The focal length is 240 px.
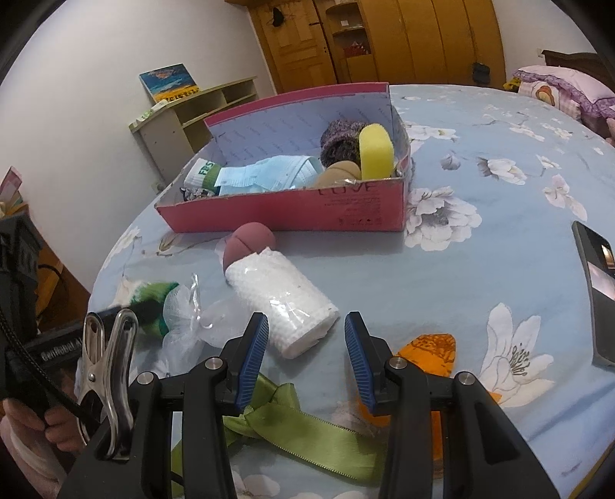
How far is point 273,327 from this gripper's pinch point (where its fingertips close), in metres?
0.023

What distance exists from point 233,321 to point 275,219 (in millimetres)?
102

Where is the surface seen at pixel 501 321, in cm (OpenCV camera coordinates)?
(12.4, 4.1, 10.9)

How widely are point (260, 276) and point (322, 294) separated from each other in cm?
4.4

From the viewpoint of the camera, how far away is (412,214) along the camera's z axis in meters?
0.192

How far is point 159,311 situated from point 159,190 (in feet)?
5.169

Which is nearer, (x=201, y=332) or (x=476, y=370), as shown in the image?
(x=476, y=370)

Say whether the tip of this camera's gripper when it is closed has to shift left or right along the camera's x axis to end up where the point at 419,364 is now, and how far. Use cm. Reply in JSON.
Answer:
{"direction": "right", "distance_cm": 5.3}

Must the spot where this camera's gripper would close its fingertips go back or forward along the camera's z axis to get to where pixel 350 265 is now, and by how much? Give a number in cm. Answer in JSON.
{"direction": "forward", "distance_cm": 4.9}

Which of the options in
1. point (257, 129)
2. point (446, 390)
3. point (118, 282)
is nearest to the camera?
point (446, 390)

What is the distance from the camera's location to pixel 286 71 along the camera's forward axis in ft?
8.509

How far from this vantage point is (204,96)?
51.82 inches

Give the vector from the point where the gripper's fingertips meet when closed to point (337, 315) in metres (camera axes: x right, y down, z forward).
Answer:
(0.017, 0.000, 0.017)

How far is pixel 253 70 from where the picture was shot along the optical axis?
2.268 m

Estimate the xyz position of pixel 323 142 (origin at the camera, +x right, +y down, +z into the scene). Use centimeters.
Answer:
(1.8, -14.3, 27.0)

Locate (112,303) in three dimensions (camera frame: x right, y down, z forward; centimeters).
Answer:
(-24.1, 5.6, 21.3)

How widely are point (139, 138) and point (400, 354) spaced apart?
1739 mm

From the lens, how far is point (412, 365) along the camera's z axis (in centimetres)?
7.3

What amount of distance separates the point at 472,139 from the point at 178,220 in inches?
16.76

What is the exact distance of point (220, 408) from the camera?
0.061 metres

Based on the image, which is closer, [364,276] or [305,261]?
[364,276]

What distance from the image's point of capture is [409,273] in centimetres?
15.8

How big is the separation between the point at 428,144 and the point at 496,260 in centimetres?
19.5

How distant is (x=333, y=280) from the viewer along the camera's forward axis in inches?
6.78

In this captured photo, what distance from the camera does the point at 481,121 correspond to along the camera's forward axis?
35.2cm

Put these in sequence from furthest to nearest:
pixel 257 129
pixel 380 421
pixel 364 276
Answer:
pixel 257 129, pixel 364 276, pixel 380 421

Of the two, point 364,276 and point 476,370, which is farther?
point 364,276
